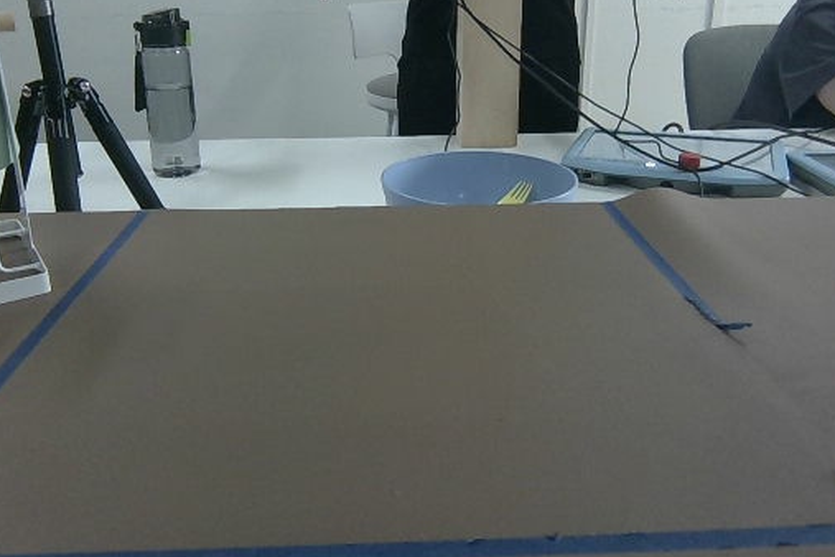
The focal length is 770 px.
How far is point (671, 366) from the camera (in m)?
0.413
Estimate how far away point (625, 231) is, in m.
0.607
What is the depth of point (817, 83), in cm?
132.6
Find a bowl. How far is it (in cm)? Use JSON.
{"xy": [448, 177], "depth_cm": 84.0}
